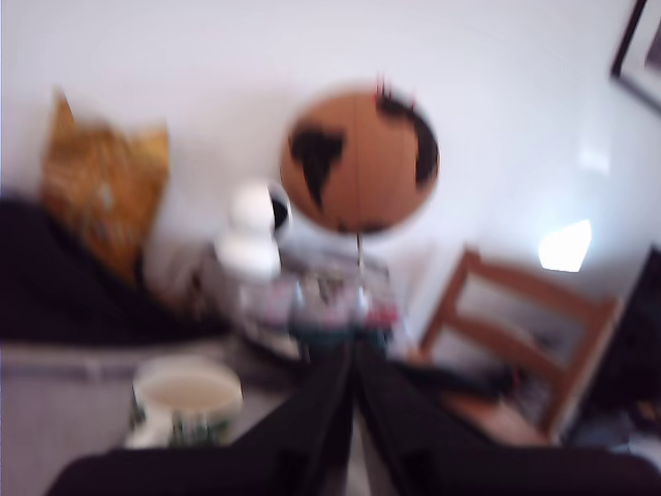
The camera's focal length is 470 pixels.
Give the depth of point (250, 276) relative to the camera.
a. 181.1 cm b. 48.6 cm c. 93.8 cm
b
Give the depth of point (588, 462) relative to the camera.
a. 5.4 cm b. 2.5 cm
a
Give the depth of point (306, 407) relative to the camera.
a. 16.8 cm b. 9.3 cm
b
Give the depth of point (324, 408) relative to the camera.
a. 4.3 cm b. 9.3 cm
b
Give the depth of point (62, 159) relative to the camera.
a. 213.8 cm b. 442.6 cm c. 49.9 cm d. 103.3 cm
c
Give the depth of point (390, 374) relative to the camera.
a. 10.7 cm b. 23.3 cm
a
